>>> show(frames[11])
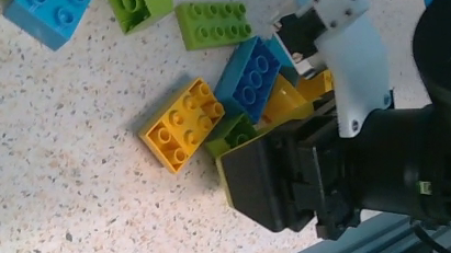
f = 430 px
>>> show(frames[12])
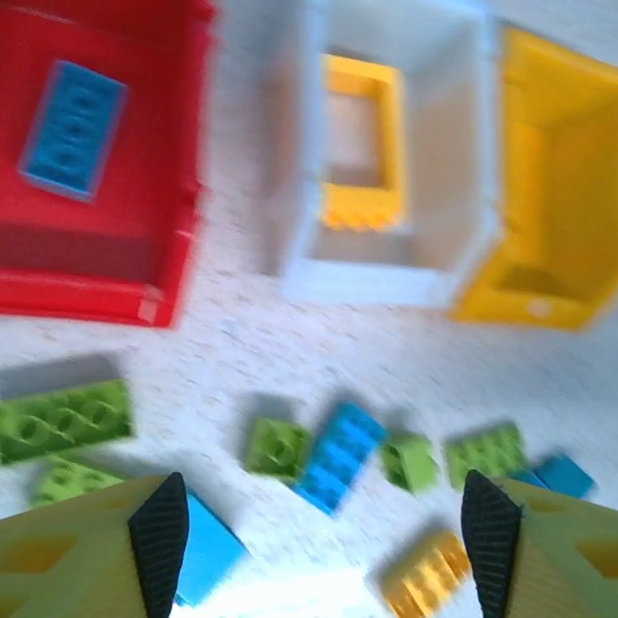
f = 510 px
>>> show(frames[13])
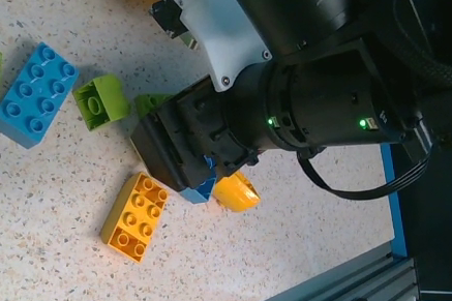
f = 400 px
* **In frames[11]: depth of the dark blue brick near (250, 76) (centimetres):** 31.7
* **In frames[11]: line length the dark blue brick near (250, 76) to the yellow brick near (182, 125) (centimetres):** 8.2
